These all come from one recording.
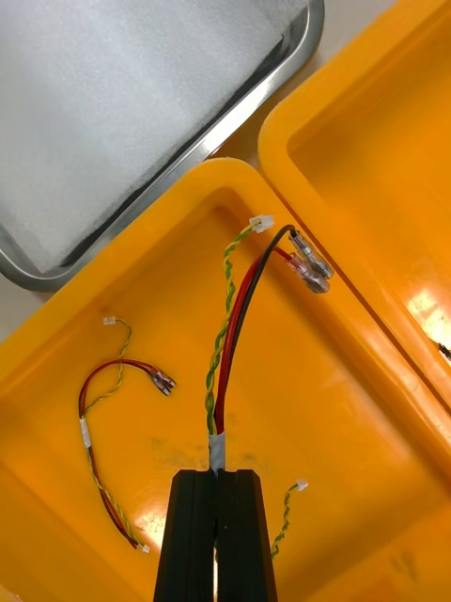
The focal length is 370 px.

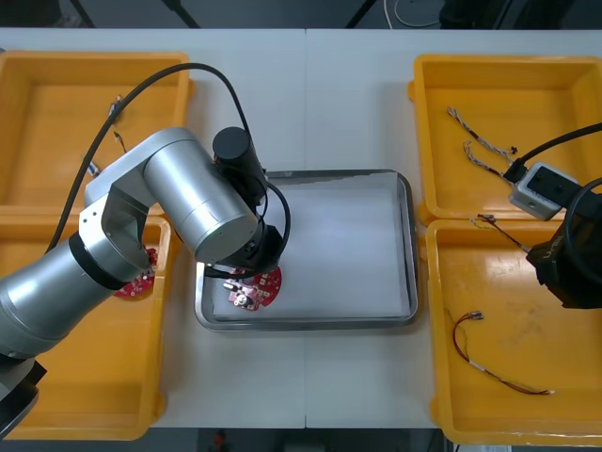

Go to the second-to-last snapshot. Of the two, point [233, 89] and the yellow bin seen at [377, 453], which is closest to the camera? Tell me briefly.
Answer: Depth-wise, of point [233, 89] and the yellow bin seen at [377, 453], the nearer is point [233, 89].
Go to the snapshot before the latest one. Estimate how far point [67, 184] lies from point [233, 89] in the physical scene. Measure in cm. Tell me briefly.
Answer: Point [67, 184] lies at a distance from point [233, 89] of about 12.8 cm.
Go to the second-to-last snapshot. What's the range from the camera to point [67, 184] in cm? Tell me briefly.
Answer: Relative to the camera, point [67, 184] sits at a depth of 25.2 cm.
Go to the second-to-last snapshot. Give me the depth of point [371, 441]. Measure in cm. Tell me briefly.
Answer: Relative to the camera, point [371, 441] sits at a depth of 29.1 cm.
